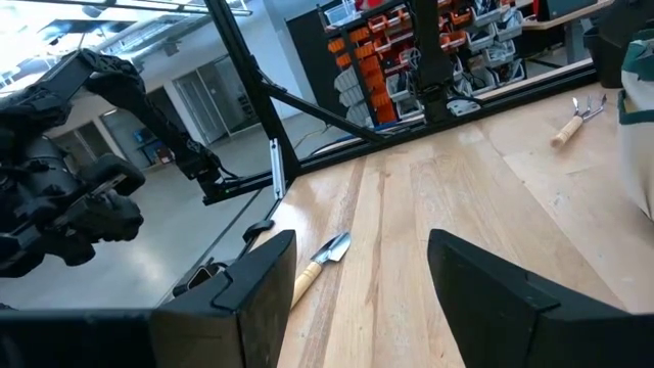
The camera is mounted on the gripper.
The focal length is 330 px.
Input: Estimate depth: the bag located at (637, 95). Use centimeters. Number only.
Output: 26.0
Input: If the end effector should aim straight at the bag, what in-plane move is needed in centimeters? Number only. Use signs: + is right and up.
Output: (23.4, 3.1)
